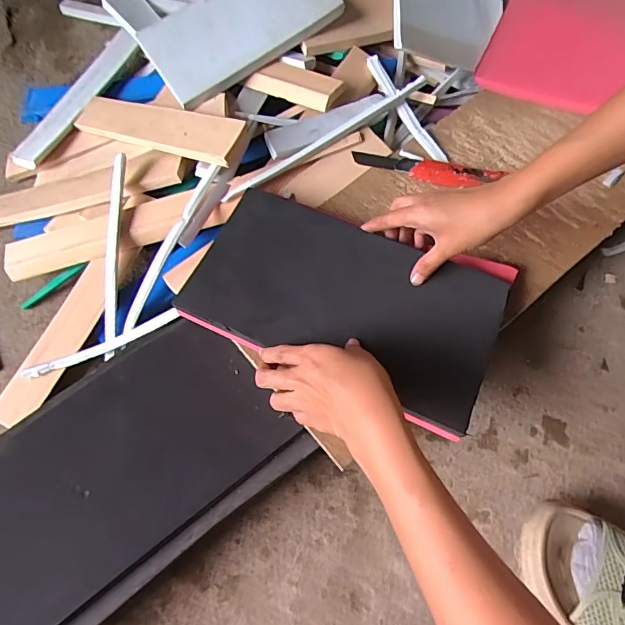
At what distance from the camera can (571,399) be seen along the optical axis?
0.486 meters

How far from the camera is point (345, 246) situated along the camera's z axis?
0.461 metres

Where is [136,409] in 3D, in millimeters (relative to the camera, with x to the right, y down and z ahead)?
(-160, 88, 424)

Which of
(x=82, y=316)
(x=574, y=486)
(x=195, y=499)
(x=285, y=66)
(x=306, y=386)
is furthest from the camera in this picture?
(x=285, y=66)

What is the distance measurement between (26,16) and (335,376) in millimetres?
834

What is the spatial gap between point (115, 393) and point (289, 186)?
0.283m

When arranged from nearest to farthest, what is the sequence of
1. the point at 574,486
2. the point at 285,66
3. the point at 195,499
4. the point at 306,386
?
1. the point at 306,386
2. the point at 195,499
3. the point at 574,486
4. the point at 285,66

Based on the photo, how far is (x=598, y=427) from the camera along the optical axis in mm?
476

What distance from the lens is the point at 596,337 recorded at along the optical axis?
51.6cm

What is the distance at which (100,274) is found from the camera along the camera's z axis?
0.523m

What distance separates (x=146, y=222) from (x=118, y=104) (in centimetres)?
18.9

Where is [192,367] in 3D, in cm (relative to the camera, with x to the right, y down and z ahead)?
(-11.5, 5.3, 44.7)

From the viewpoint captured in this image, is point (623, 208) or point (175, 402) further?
point (623, 208)

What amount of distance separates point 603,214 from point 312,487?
1.367 ft

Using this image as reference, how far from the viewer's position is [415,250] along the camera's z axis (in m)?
0.461

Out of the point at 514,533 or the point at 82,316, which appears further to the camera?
the point at 82,316

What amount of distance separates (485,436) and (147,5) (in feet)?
2.267

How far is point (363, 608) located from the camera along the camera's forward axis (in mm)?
419

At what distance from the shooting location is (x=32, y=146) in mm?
615

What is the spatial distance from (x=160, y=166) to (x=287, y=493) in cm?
38.9

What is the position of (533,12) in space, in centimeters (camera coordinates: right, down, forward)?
(29.0, -39.5, 61.3)

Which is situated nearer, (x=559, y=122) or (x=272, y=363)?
(x=272, y=363)

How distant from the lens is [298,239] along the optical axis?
0.455 m
